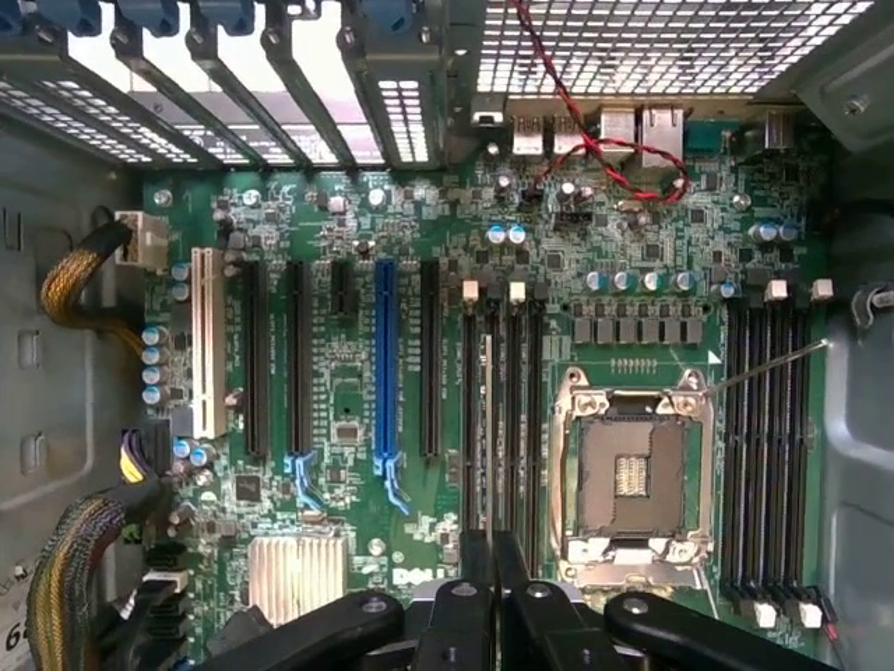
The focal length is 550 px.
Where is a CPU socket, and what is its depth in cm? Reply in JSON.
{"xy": [632, 450], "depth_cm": 26.0}
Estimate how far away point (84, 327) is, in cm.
22.3
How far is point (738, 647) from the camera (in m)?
0.08
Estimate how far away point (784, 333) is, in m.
0.26
